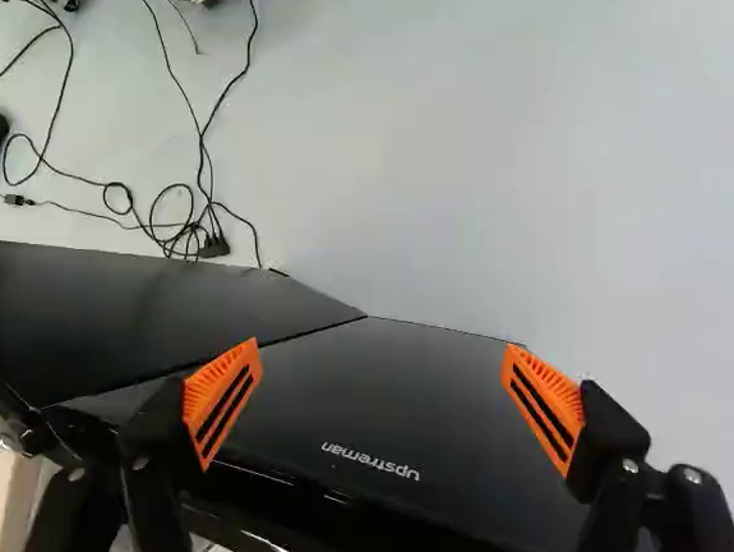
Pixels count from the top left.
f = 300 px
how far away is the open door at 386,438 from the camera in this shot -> roughly 23.1 cm
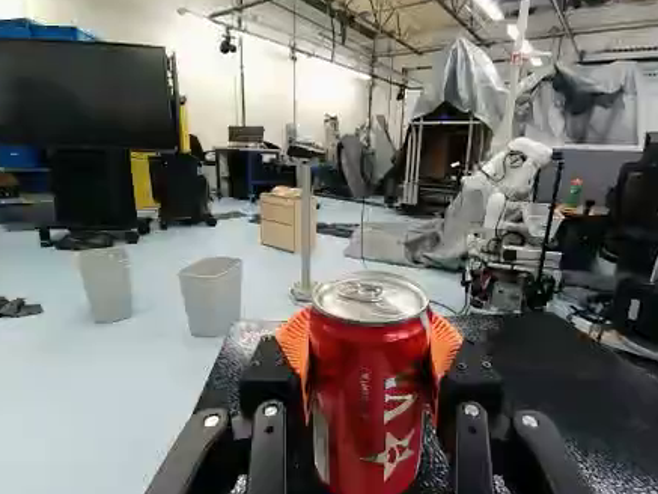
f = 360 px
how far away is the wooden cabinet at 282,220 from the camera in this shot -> roughly 369.4 cm
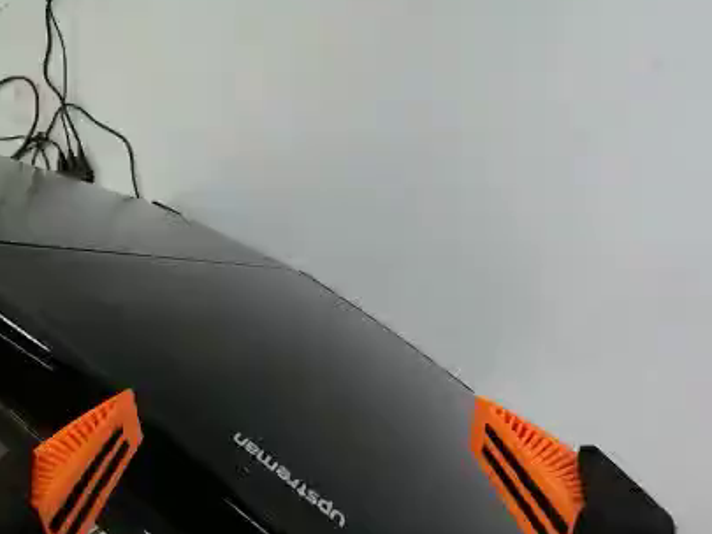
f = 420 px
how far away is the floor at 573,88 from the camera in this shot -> roughly 90.1 cm
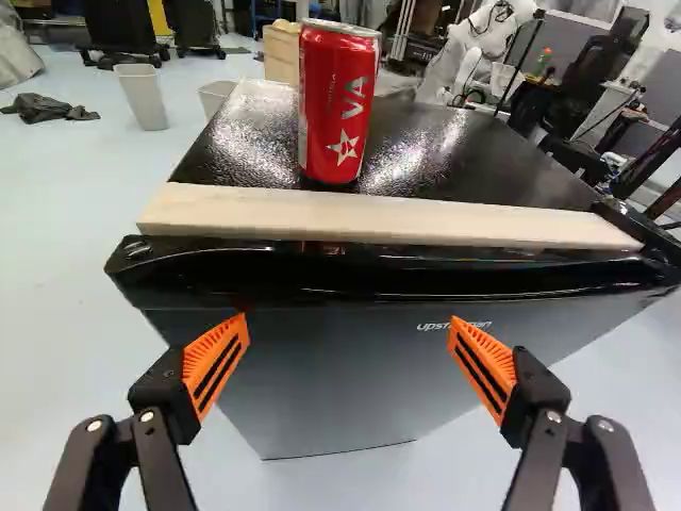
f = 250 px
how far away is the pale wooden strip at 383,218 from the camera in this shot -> roughly 20.8 cm
